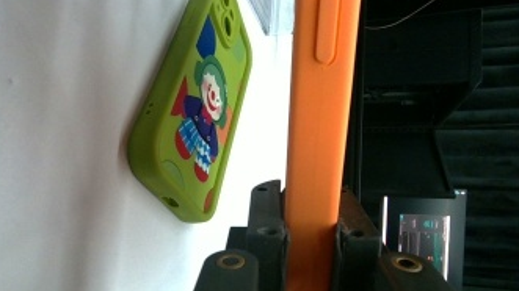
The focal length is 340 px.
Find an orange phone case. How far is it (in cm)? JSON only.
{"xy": [326, 13], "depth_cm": 6.7}
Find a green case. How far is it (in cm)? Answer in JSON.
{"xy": [182, 132], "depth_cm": 17.3}
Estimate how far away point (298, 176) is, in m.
0.078
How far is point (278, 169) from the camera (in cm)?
41.9
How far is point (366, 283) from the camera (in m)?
0.077
